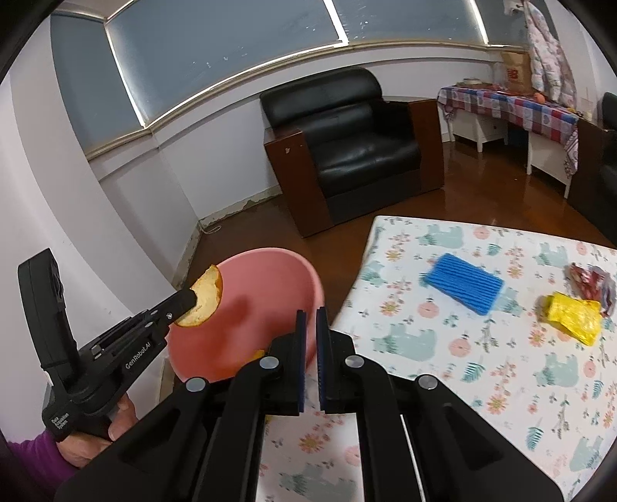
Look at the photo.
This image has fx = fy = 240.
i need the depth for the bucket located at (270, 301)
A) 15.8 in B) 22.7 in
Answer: A) 15.8 in
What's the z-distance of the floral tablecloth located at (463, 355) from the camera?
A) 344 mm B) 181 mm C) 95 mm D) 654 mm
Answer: B) 181 mm
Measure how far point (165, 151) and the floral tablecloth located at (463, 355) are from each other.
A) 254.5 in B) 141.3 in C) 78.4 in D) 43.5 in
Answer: C) 78.4 in
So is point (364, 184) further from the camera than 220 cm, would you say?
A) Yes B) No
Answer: B) No
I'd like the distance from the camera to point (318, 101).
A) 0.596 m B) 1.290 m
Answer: B) 1.290 m
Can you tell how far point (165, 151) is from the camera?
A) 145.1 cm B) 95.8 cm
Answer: A) 145.1 cm
